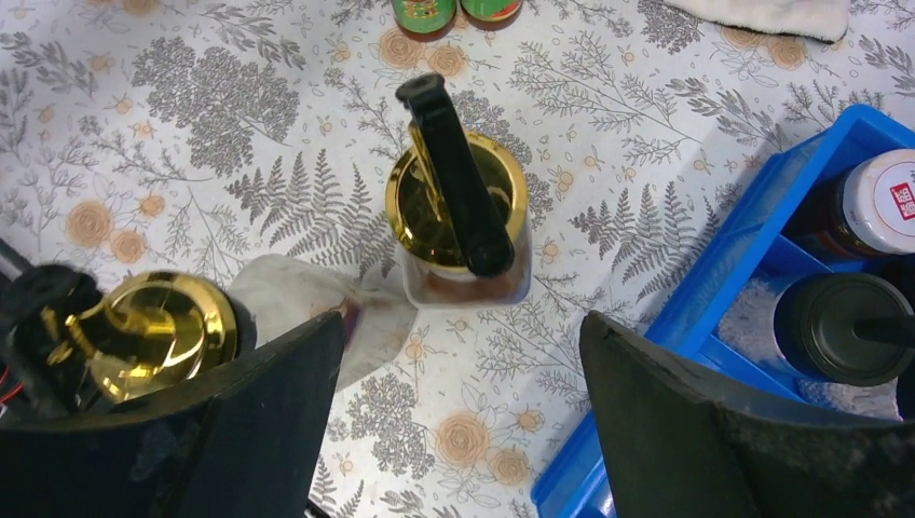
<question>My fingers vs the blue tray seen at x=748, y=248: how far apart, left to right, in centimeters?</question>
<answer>Right 17.5 centimetres.</answer>
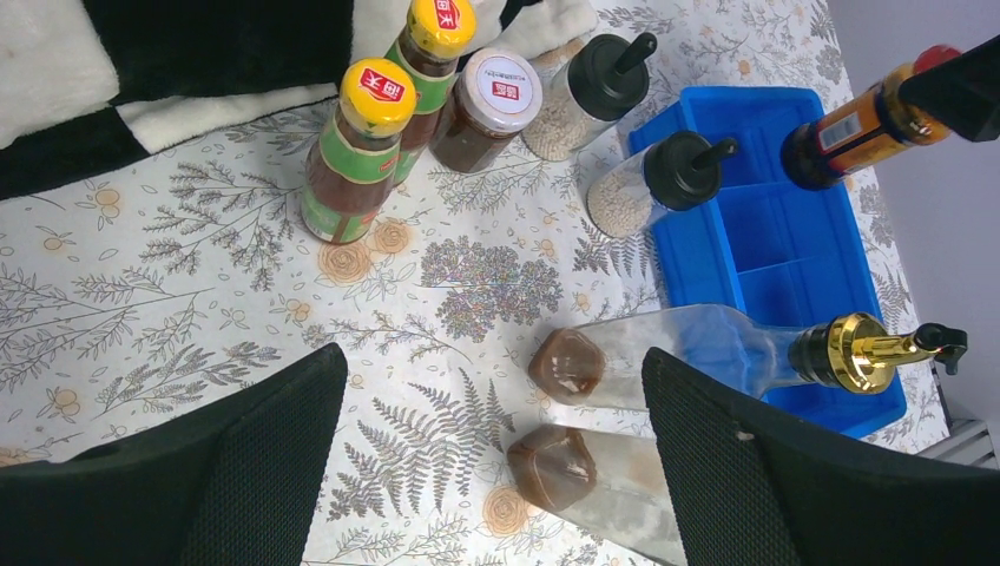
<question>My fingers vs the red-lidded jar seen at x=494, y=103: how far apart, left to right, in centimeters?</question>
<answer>Left 0.4 centimetres.</answer>
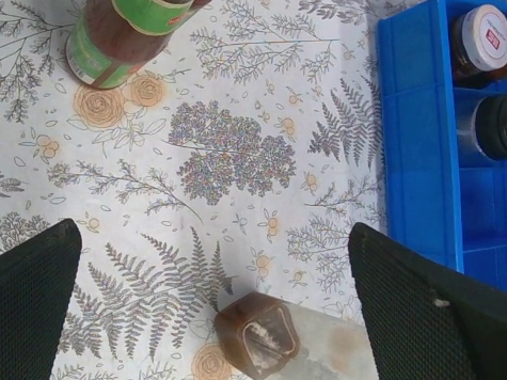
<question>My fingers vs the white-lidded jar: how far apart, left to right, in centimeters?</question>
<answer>Right 23.8 centimetres.</answer>
